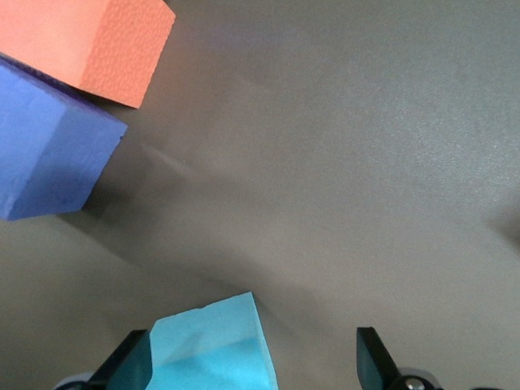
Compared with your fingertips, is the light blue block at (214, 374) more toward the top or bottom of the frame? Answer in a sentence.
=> The light blue block at (214, 374) is closer to the bottom edge than the fingertips.
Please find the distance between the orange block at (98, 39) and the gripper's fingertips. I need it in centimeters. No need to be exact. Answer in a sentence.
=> Right now, the orange block at (98, 39) is 15 cm from the gripper tips.
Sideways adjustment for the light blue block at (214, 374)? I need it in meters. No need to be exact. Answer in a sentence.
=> Measured sideways from the fingers, the position of the light blue block at (214, 374) is 0.02 m to the left.
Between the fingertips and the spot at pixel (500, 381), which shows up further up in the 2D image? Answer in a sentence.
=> In the 2D image, the fingertips appear further up.
